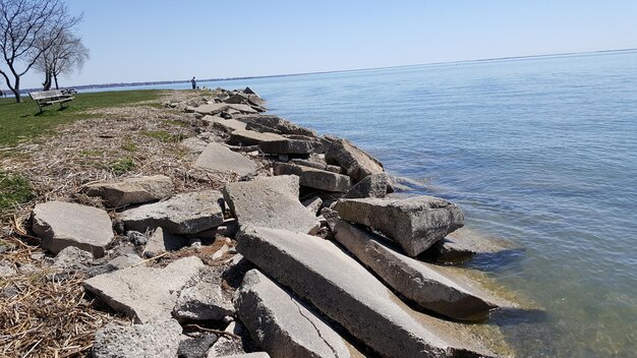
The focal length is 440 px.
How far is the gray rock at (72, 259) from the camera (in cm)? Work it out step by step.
Edges: (53, 258), (93, 258)
Actual size ≈ 36.7 cm
Apparent size = 93 - 53 = 40 px
Distance from the camera = focal length × actual size / apparent size = 440 × 36.7 / 40 = 403.7 cm
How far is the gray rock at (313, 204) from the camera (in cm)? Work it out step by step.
Edges: (303, 201), (317, 214)
Actual size ≈ 29.5 cm
Apparent size = √((317 - 303)² + (214 - 201)²) = 19 px
Distance from the camera = focal length × actual size / apparent size = 440 × 29.5 / 19 = 683.2 cm
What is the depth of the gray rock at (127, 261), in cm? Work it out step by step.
Edges: (108, 264), (142, 259)
Actual size ≈ 32.6 cm
Apparent size = √((142 - 108)² + (264 - 259)²) = 34 px
Distance from the camera = focal length × actual size / apparent size = 440 × 32.6 / 34 = 421.9 cm
